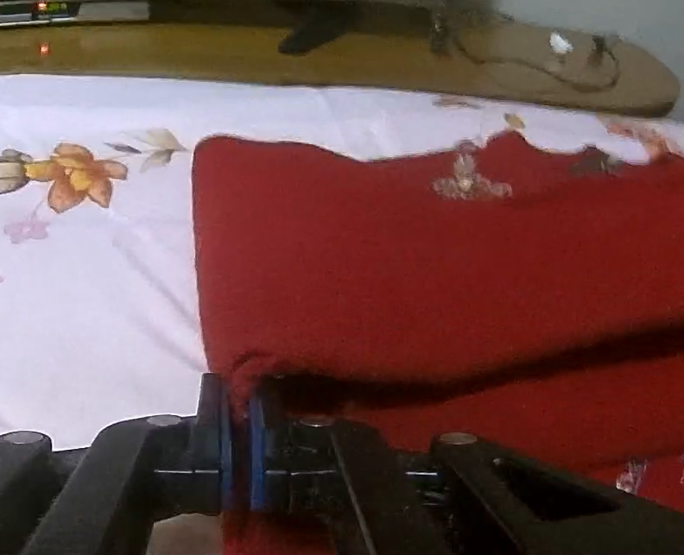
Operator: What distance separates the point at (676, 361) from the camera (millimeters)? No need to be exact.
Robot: 203
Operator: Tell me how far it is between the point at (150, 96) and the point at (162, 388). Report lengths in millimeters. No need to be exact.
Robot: 237
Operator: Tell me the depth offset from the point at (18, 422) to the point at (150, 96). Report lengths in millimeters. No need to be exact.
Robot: 202
